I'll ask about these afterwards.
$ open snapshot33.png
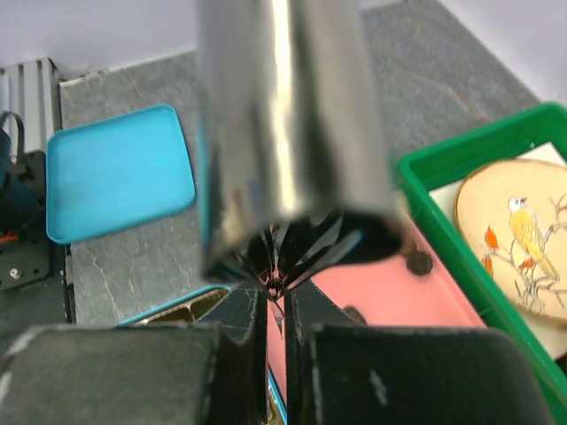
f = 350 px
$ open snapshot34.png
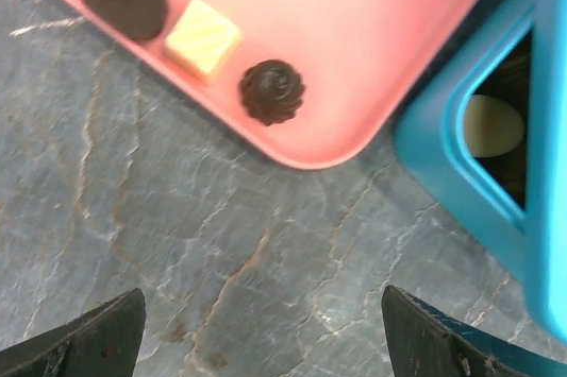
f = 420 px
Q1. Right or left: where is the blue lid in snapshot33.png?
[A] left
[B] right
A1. A

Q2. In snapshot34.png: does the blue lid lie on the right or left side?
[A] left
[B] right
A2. B

